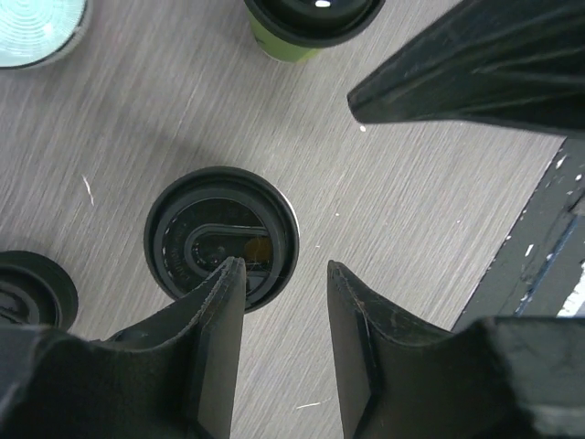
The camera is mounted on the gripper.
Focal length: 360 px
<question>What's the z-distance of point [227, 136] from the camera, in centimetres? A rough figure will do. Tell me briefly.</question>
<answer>In this image, the depth of point [227, 136] is roughly 30 cm.</answer>
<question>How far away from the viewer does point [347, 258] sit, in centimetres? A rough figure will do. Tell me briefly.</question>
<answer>The estimated depth of point [347, 258] from the camera is 34 cm.</answer>
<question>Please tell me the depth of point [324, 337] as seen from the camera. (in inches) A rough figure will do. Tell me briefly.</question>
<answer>The distance from the camera to point [324, 337] is 14 in.</answer>
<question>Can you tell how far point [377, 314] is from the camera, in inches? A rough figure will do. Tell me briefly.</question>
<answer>The distance from the camera to point [377, 314] is 3 in.</answer>
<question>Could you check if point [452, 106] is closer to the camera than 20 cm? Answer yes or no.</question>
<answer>Yes.</answer>
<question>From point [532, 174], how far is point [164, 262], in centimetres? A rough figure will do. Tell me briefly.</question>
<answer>A straight line from point [532, 174] to point [164, 262] would be 36 cm long.</answer>
